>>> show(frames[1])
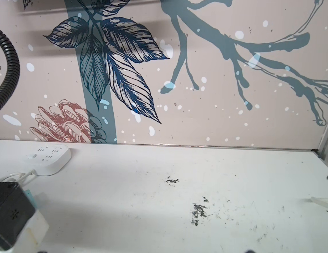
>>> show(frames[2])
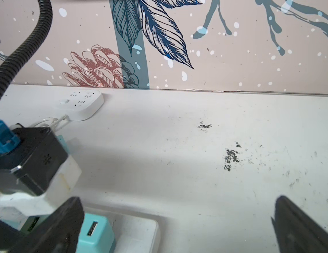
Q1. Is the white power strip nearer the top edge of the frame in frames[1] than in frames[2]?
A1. No.

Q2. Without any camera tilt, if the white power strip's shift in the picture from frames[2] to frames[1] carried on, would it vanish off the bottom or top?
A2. Bottom.

